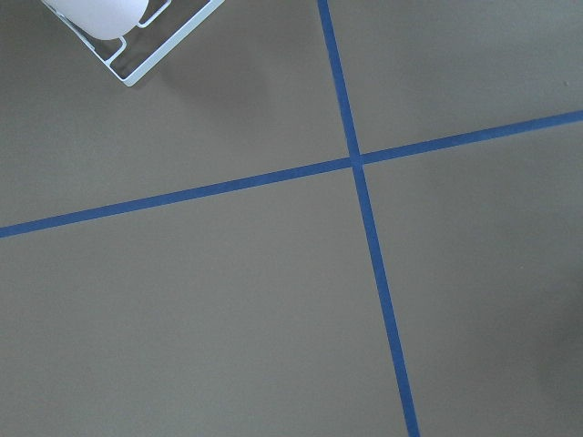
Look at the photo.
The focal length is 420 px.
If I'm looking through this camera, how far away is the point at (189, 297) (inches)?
Roughly 15.9 in.

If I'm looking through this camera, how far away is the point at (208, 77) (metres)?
I'd estimate 0.421 m.

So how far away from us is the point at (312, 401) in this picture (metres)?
0.386 m from the camera.

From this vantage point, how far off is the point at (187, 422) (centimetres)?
Depth: 39.3 cm.

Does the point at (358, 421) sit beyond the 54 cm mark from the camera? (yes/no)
no

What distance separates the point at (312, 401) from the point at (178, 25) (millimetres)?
roughly 388 mm

